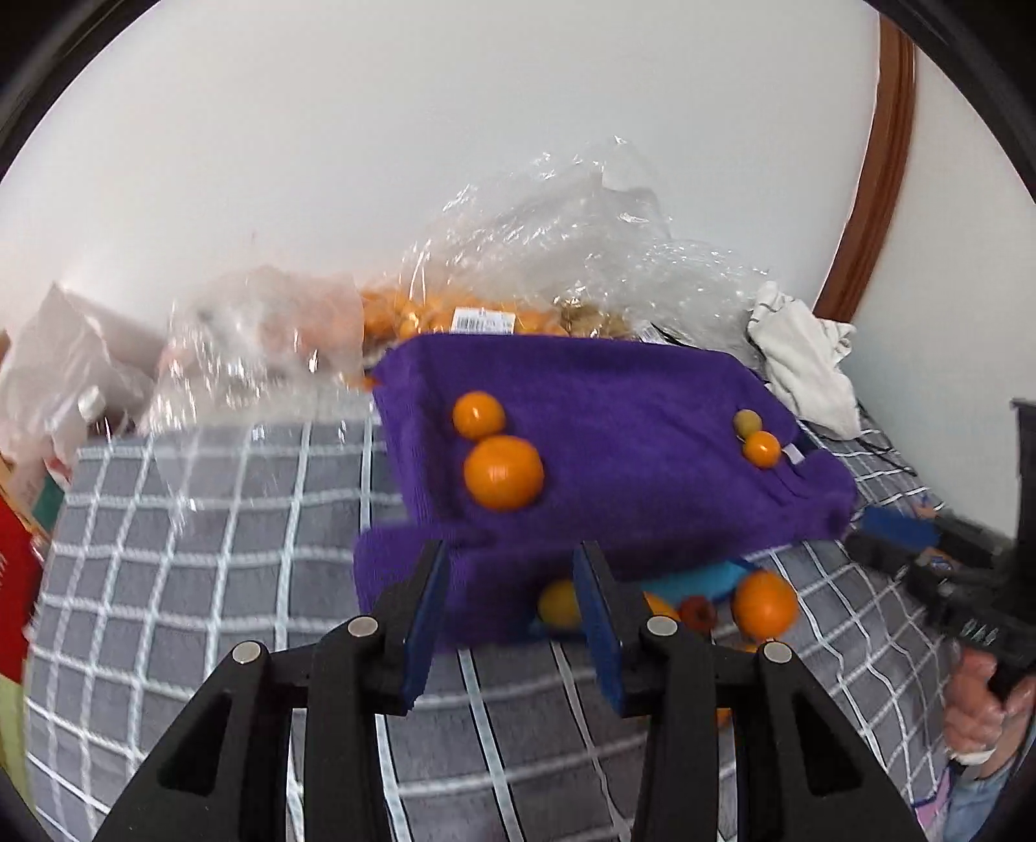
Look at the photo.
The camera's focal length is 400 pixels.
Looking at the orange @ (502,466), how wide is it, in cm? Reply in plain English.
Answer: 4.2 centimeters wide.
